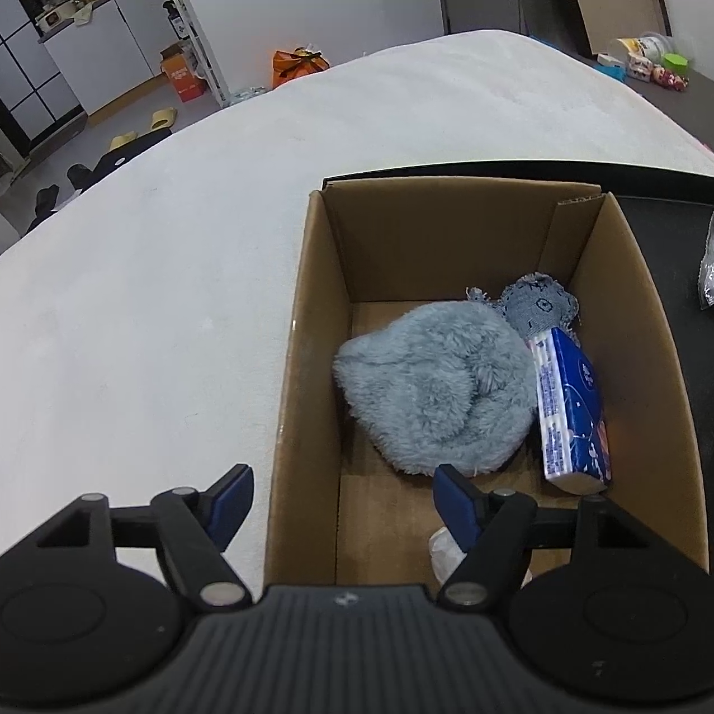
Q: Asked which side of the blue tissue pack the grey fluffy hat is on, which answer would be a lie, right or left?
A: right
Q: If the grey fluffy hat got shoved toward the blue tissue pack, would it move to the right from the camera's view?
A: yes
